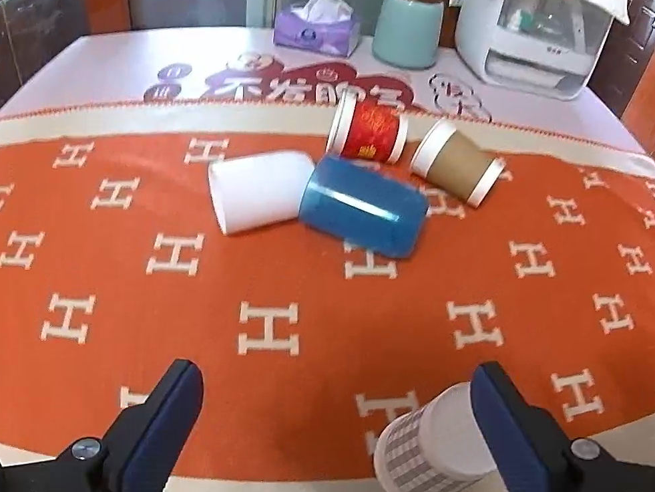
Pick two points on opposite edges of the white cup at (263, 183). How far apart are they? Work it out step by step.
Real size ≈ 6.3 cm
Edge pixels: (258, 154), (271, 224)
Size in the image = sqrt((271 - 258)^2 + (224 - 154)^2) = 71 px
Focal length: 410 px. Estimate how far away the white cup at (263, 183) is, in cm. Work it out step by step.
Depth = focal length * real size / size in the image = 410 * 6.3 / 71 = 36.4 cm
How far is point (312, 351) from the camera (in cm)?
30.5
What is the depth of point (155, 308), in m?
0.308
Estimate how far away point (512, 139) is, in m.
0.541
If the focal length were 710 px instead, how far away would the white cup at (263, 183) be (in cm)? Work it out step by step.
Depth = focal length * real size / size in the image = 710 * 6.3 / 71 = 63.0 cm
